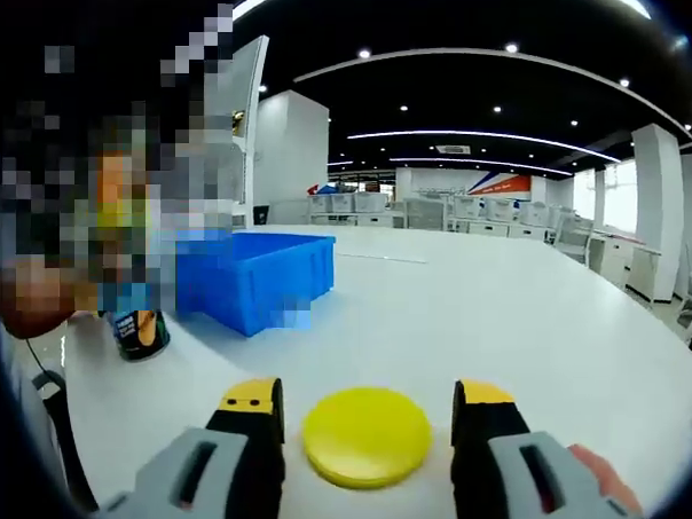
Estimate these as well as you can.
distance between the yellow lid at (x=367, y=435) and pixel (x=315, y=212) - 2.91 m
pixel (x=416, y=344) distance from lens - 0.20 m
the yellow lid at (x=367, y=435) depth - 0.10 m
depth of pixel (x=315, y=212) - 2.91 m
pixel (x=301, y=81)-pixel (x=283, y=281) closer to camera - Pixel (x=283, y=281)
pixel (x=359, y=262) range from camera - 0.49 m
